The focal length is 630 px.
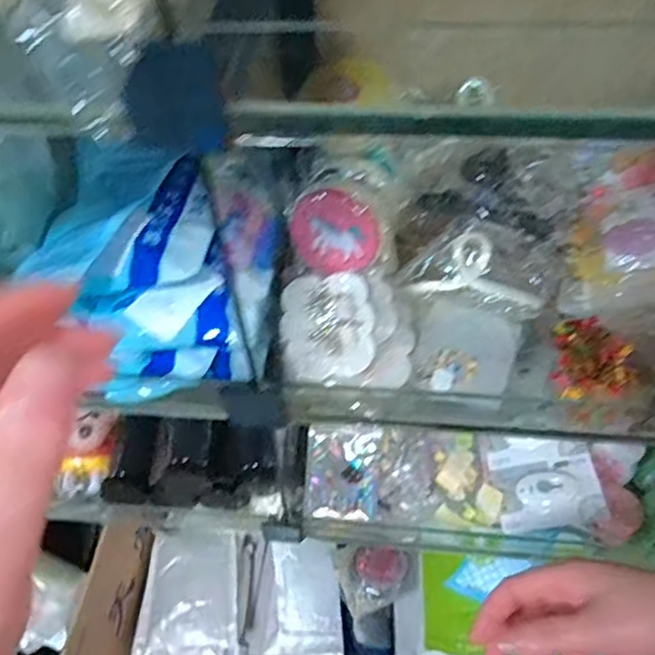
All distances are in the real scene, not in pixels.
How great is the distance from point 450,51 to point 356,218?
0.15 metres

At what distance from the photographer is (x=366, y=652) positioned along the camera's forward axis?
0.81m

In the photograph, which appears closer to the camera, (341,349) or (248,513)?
(341,349)

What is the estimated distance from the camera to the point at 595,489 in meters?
0.62

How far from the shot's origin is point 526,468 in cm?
65.6

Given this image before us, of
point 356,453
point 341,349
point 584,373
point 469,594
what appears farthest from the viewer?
point 469,594

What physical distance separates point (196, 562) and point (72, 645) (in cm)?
19.1

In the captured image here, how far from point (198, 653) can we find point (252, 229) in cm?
61.4

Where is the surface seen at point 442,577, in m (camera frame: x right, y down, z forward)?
(0.142, 0.308, 0.778)

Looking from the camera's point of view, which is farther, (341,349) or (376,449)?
(376,449)

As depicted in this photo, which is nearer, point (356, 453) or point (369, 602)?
point (356, 453)

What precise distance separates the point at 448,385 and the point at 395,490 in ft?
0.76

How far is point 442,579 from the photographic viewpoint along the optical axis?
0.78 m

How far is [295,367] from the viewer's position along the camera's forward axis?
442 millimetres

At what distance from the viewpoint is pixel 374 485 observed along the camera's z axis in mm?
637

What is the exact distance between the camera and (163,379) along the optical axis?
17.71 inches

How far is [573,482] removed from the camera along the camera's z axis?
24.63 inches

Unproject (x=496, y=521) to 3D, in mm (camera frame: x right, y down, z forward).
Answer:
(169, 194, 632)

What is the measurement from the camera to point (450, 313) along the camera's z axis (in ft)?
1.60

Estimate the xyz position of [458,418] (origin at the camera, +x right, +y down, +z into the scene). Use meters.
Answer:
(0.092, 0.064, 0.444)

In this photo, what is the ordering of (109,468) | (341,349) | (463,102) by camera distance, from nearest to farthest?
1. (341,349)
2. (463,102)
3. (109,468)

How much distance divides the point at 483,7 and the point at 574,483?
1.446ft

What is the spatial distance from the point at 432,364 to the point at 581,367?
102 mm
